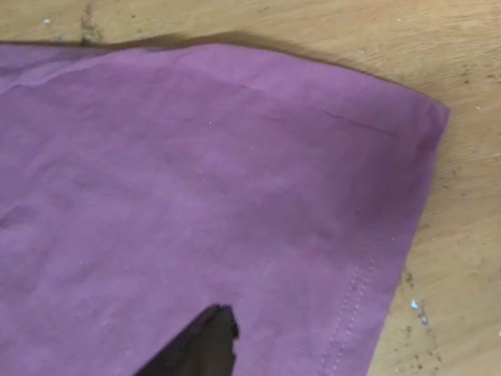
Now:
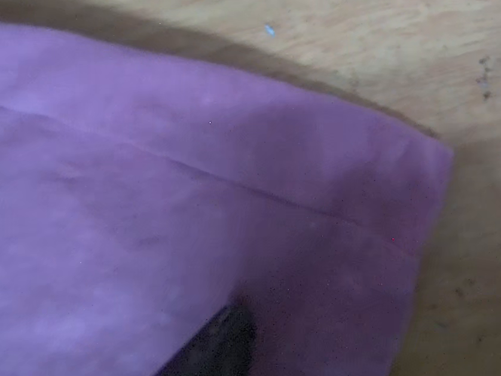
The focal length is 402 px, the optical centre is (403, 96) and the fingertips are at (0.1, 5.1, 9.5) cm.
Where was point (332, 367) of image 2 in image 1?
[396, 203]
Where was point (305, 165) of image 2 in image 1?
[382, 113]
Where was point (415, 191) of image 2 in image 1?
[434, 126]
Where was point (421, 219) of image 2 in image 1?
[436, 138]
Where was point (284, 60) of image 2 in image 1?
[368, 65]
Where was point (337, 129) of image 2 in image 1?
[397, 97]
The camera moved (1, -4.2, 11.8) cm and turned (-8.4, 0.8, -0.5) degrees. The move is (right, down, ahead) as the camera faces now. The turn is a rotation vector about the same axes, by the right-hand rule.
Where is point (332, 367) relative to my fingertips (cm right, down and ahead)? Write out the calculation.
In image 1: (396, 203)
Lens distortion: small
Without the rotation = (396, 203) rotated by (8.4, -0.8, 0.5) degrees = (390, 142)
Shift in y = 142 - 367 = -225 px
Pixels from centre = 142 - 96 = 46 px
Depth = (focal length × move down - pixels from centre × move ahead) / shift = (402 × (-4.2) - 46 × 11.8) / (-225) = (-1688.4 - 542.8) / (-225) = -2231.2 / (-225) = 9.9 cm
Right of the camera ≈ -1.8 cm
Down from the camera ≈ 6.3 cm
From the fingertips = (right, down, depth) - fingertips = (-1.8, 6.3, 9.9) - (0.1, 5.1, 9.5) = (-1.9, 1.2, 0.4) cm
If I closed now, would that point be between the fingertips? maybe
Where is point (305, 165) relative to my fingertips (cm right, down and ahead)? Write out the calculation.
In image 1: (382, 113)
Lens distortion: small
Without the rotation = (382, 113) rotated by (8.4, -0.8, 0.5) degrees = (376, 54)
Shift in y = 54 - 165 = -111 px
Pixels from centre = 54 - 96 = -42 px
Depth = (focal length × move down - pixels from centre × move ahead) / shift = (402 × (-4.2) - (-42) × 11.8) / (-111) = (-1688.4 - (-495.6)) / (-111) = -1192.8 / (-111) = 10.7 cm
Right of the camera = (x - centre x) × depth / focal length = (305 - 403) × 10.7 / 402 = -2.6 cm
Down from the camera = (y - centre y) × depth / focal length = (165 - 96) × 10.7 / 402 = 1.8 cm
From the fingertips = (right, down, depth) - fingertips = (-2.6, 1.8, 10.7) - (0.1, 5.1, 9.5) = (-2.7, -3.3, 1.2) cm
If I closed now, would that point be between the fingertips? no
